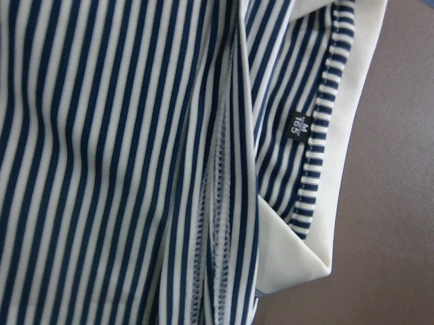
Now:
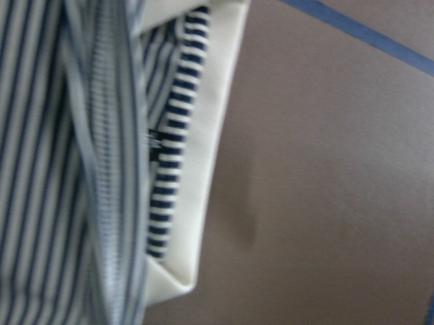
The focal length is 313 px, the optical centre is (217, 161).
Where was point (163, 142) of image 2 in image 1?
[310, 126]
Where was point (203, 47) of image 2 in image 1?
[350, 34]
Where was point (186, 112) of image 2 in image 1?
[330, 97]
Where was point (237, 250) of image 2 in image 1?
[361, 236]
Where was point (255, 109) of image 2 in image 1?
[381, 96]
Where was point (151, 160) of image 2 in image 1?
[297, 143]
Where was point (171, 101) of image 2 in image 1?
[318, 86]
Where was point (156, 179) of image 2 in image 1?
[303, 161]
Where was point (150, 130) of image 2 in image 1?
[300, 114]
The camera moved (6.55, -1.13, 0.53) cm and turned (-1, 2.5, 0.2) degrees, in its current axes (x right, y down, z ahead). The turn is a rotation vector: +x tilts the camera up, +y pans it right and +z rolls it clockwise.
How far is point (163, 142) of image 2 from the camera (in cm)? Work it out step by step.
Same point in image 1: (310, 126)
Lens distortion: small
Without the rotation = (310, 126) rotated by (1, -2.5, -0.2) degrees = (295, 121)
Parallax in x = 295 − 163 = 132 px
Pixels from centre = 295 − 217 = 78 px
Depth = (focal length × move right − pixels from centre × move ahead) / parallax = (313 × 6.55 − 78 × 0.53) / 132 = (2050.15 − 41.34) / 132 = 2008.81 / 132 = 15.2 cm
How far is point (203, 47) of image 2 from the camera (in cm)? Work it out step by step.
Same point in image 1: (350, 34)
Lens distortion: small
Without the rotation = (350, 34) rotated by (1, -2.5, -0.2) degrees = (335, 29)
Parallax in x = 335 − 203 = 132 px
Pixels from centre = 335 − 217 = 118 px
Depth = (focal length × move right − pixels from centre × move ahead) / parallax = (313 × 6.55 − 118 × 0.53) / 132 = (2050.15 − 62.54) / 132 = 1987.61 / 132 = 15.1 cm
